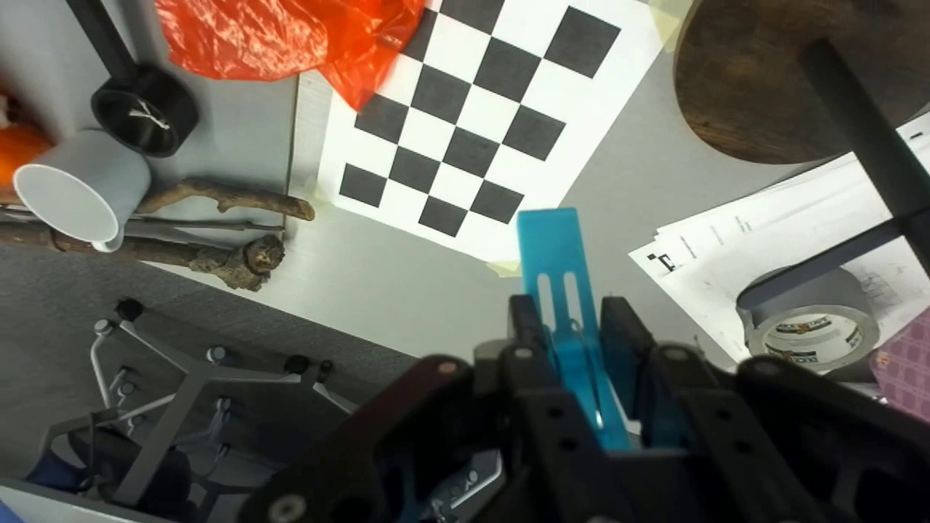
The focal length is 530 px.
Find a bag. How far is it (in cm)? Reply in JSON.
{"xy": [247, 37], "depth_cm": 39.5}
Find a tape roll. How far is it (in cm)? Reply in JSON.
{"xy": [817, 300], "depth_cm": 45.3}
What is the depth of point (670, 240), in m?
0.486
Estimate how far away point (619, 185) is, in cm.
45.5
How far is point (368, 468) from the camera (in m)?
0.090
